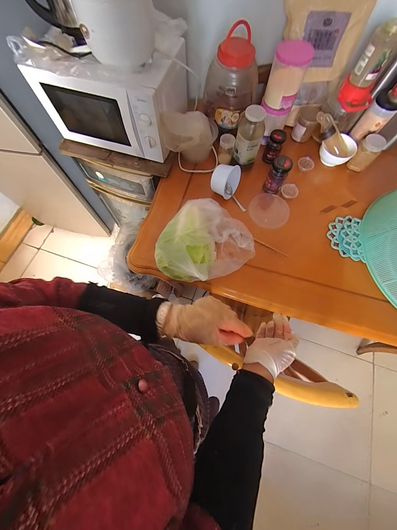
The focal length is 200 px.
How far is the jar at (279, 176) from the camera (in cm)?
70.4
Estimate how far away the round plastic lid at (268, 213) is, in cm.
73.4
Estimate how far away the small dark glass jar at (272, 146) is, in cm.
75.8
